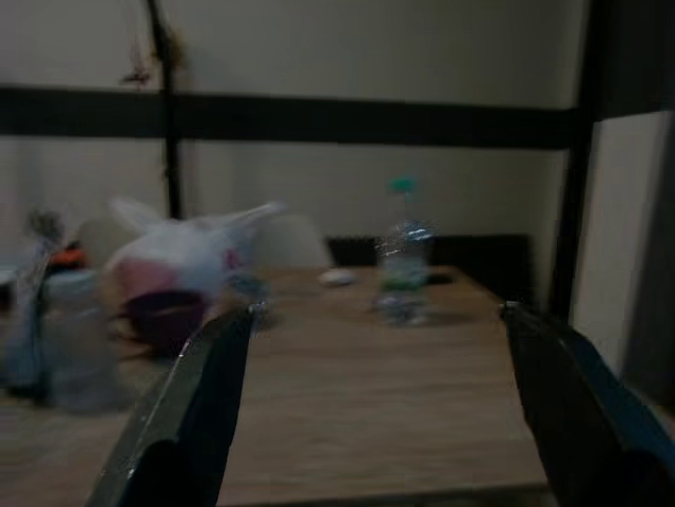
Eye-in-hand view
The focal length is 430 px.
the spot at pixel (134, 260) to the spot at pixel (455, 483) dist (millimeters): 495
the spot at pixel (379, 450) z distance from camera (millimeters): 344
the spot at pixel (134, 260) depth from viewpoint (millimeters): 601
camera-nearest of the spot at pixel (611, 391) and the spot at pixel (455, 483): spot at pixel (611, 391)
